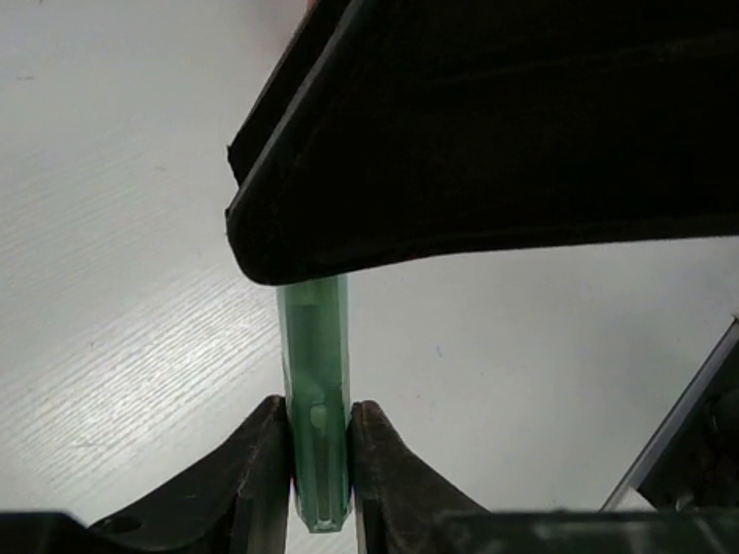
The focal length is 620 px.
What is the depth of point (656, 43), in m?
0.068
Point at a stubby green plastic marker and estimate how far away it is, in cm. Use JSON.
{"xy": [313, 306], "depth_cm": 11.7}
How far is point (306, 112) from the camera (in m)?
0.082
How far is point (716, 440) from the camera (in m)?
0.419
